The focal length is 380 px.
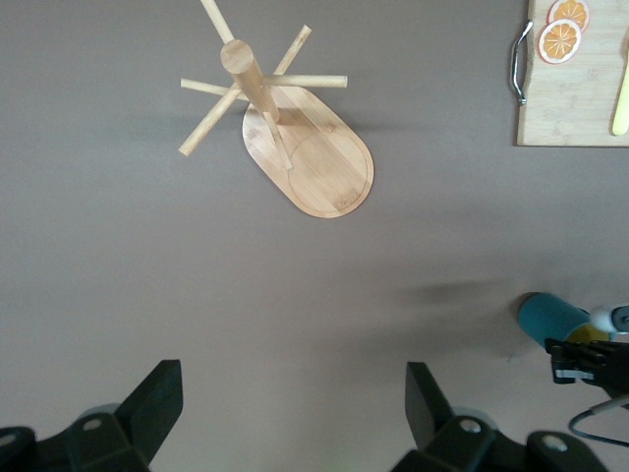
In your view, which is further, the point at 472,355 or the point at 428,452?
the point at 472,355

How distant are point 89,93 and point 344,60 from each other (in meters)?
0.376

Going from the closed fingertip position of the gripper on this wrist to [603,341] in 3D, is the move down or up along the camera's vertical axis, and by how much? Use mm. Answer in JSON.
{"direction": "down", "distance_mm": 60}

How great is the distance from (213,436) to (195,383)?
0.103 metres

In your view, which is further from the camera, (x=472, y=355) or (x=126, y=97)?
(x=472, y=355)

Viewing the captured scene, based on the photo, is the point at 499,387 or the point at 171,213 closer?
the point at 171,213

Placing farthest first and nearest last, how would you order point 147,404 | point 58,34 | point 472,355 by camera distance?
point 472,355 > point 58,34 > point 147,404

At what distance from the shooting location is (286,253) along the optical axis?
0.602 m

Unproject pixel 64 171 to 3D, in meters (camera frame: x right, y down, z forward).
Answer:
(-0.382, -0.103, 0.570)

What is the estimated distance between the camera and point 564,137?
0.570m

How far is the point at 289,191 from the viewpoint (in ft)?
1.895

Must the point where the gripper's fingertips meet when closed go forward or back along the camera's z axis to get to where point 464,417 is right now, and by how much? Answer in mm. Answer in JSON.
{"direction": "back", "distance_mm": 55}

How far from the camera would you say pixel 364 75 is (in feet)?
1.845

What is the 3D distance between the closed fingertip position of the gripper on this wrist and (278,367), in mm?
495

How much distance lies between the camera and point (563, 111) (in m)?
0.564

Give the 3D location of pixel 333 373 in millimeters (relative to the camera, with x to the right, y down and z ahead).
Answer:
(27, 223, 638)

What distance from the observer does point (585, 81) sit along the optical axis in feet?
1.829

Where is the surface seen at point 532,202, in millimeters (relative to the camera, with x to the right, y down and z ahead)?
(341, -61, 602)

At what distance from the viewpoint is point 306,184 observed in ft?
1.890

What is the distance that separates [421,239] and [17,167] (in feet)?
2.052

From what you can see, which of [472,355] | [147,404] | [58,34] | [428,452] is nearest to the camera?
[428,452]

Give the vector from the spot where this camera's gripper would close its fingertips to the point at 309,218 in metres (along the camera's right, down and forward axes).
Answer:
(-0.003, -0.095, 0.430)

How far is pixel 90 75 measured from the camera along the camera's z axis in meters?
0.549

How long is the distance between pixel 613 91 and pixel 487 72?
0.187 metres

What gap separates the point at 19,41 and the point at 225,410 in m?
0.639

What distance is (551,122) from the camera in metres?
0.566

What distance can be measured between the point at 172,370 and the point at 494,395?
2.179 feet
